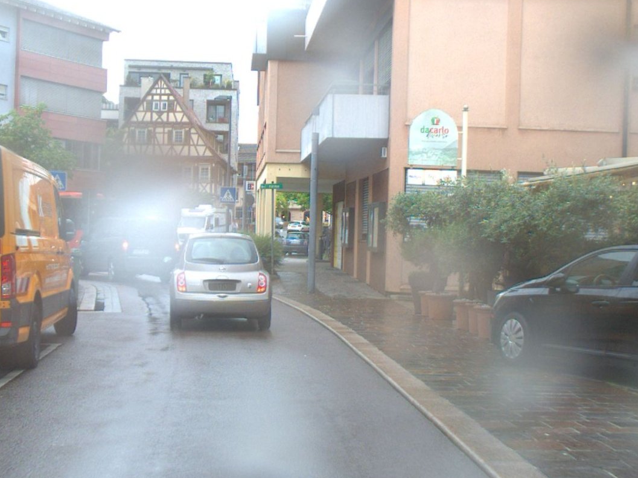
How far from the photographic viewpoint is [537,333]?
11.3 metres

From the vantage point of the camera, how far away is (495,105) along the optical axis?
23.9 meters

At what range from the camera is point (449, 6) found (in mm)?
23833

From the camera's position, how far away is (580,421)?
7.71m

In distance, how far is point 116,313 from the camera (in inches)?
722

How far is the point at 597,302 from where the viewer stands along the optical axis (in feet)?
21.7

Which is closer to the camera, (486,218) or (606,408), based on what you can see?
(606,408)

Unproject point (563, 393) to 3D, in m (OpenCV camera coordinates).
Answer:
(2.29, 1.38, 9.33)

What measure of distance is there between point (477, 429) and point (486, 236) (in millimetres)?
7152

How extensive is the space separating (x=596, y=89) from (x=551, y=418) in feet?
57.8

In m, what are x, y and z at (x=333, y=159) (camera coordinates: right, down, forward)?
(0.47, -2.47, 31.63)

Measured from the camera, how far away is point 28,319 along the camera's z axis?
991 cm

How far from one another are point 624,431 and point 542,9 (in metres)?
18.2

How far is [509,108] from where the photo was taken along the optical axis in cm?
2393

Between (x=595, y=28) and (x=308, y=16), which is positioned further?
(x=308, y=16)

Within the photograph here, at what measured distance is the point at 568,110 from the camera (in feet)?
79.1

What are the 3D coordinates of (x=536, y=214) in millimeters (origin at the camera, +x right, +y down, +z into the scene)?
(2917, -308, 13272)

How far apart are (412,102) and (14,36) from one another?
3483cm

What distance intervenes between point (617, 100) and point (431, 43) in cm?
466

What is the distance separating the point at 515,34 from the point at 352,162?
877cm

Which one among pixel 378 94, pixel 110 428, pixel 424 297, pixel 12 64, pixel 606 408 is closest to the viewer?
pixel 110 428

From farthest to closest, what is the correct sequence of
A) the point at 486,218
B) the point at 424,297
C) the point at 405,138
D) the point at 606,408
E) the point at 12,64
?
the point at 12,64 → the point at 405,138 → the point at 424,297 → the point at 486,218 → the point at 606,408

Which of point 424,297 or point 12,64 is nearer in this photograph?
point 424,297
